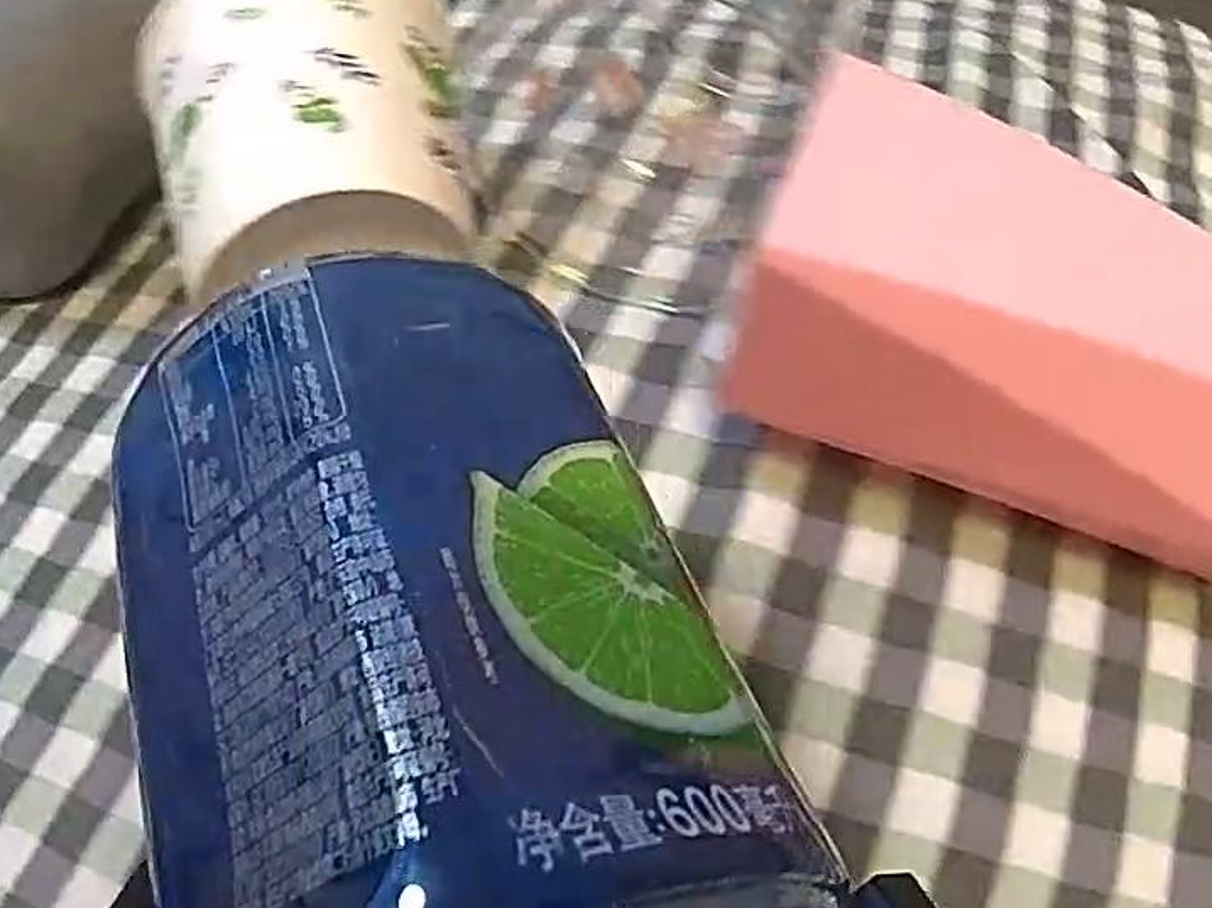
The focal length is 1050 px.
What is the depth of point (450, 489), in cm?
10.1
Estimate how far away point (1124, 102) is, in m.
0.230
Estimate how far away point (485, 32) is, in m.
0.276
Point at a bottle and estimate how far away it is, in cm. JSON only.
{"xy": [497, 885], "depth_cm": 7.8}
